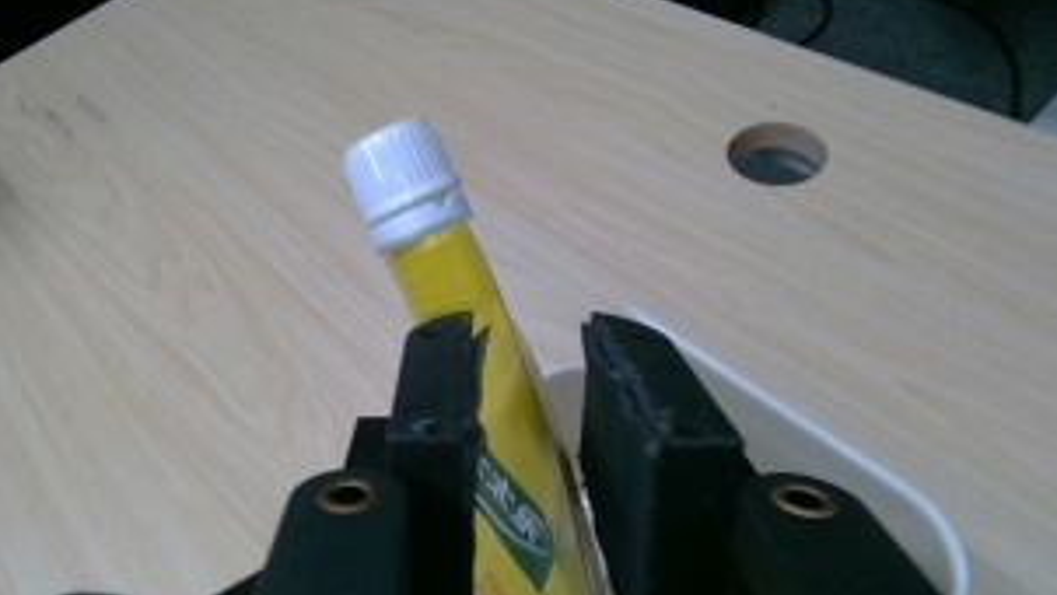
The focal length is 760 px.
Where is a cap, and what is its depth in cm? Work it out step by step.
Location: (400, 169)
Endpoints: (357, 201), (448, 165)
Size in pixels = sqrt((448 - 357)**2 + (201 - 165)**2) = 98 px
Physical size ~ 1.7 cm
Distance = focal length * physical size / size in pixels = 760 * 1.7 / 98 = 13.2 cm
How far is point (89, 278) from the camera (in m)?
0.444
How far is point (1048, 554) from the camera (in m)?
0.259
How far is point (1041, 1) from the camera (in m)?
1.432
